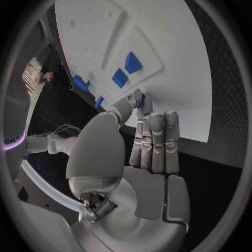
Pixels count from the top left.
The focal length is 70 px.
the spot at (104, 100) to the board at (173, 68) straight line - 23 cm.
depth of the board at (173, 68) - 6 cm.
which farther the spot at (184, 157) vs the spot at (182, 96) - The spot at (184, 157).
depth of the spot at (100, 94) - 22 cm.
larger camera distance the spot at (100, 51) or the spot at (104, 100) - The spot at (104, 100).
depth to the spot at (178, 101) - 9 cm.
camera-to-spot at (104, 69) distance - 13 cm.
